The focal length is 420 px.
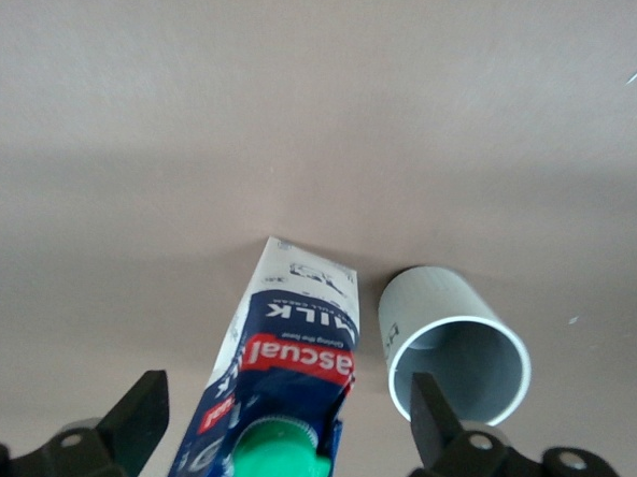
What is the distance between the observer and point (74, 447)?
3.95 inches

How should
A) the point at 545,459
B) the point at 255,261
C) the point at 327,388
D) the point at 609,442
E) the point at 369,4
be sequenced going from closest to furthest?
the point at 545,459 < the point at 327,388 < the point at 369,4 < the point at 255,261 < the point at 609,442

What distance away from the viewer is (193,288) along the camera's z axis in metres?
0.34

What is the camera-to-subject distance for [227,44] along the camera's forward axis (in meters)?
0.29

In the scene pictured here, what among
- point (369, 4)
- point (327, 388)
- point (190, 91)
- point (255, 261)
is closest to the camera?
point (327, 388)

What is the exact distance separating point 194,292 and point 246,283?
0.04 m

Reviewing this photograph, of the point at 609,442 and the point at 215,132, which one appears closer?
the point at 215,132

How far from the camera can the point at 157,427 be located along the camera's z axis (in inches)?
5.50

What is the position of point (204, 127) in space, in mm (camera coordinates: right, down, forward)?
(-84, -82, 307)

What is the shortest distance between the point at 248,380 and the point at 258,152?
0.631 ft

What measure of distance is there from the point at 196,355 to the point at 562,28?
1.216ft

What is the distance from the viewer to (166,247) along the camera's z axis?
334mm

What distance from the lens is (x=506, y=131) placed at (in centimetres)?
29.8

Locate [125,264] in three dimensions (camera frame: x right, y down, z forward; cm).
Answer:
(-15.8, 2.2, 33.9)

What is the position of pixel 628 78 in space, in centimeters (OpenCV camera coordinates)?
(21.3, -10.9, 28.5)

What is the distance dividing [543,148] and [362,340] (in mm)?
201

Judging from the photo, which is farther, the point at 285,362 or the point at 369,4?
the point at 369,4

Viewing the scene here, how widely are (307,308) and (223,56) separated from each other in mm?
197

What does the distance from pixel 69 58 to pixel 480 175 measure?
1.020 ft

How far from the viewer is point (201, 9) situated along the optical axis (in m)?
0.28

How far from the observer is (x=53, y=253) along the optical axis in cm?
33.9

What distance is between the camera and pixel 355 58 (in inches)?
11.40

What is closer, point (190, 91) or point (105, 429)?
point (105, 429)
